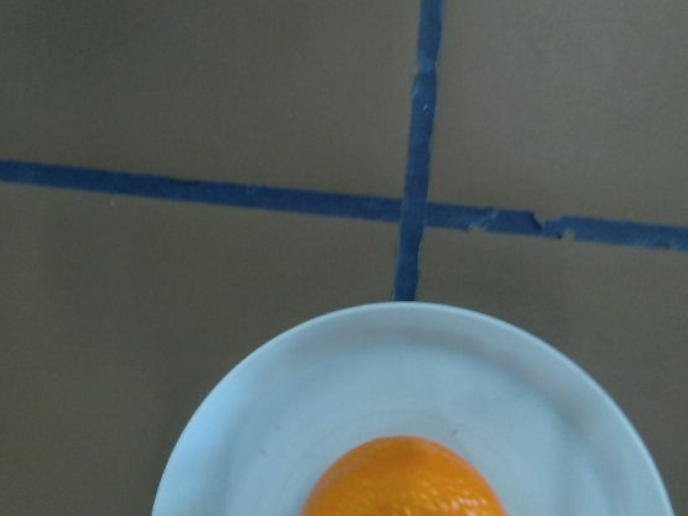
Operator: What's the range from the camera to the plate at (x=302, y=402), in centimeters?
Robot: Approximately 21.8 centimeters.
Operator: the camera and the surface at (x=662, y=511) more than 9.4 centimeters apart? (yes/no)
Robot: Yes.
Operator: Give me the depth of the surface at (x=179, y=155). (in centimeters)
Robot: Approximately 23.8 centimeters.
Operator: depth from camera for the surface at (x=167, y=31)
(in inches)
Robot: Approximately 9.6 inches.
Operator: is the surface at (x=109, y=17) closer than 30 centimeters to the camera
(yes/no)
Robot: Yes.
